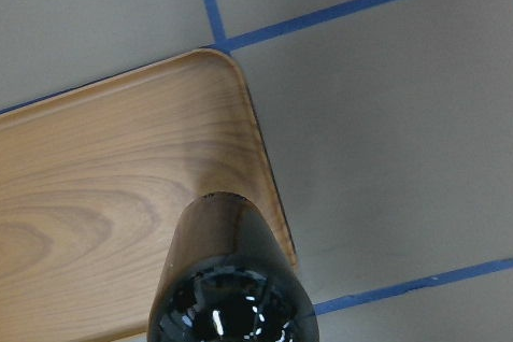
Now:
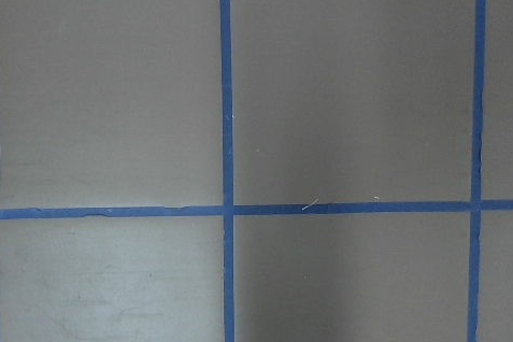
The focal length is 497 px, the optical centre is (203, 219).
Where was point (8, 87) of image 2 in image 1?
[288, 170]
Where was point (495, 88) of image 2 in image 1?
out of view
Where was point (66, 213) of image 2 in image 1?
[384, 293]
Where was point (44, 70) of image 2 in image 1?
[327, 140]
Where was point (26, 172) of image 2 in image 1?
[329, 259]
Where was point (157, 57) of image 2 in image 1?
[460, 91]
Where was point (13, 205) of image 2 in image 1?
[321, 299]
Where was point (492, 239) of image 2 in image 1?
out of view
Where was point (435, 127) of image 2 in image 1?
out of view
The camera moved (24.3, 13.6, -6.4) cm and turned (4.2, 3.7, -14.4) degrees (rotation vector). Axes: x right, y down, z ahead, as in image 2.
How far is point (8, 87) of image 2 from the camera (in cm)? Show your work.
Match in image 1: (288, 170)
Lens distortion: small
With the camera's turn undone = (288, 170) rotated by (-4.2, -3.7, 14.4) degrees = (260, 225)
Parallax in x = 260 - 8 = 252 px
Pixels from centre = 260 - 203 = 57 px
Depth = (focal length · move right - pixels from centre · move ahead) / parallax = (497 · 24.3 - 57 · (-6.4)) / 252 = (12077.1 - (-364.8)) / 252 = 12441.9 / 252 = 49.4 cm
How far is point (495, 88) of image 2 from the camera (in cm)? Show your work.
Match in image 1: out of view, so can't triangulate
Depth ≈ 47.7 cm
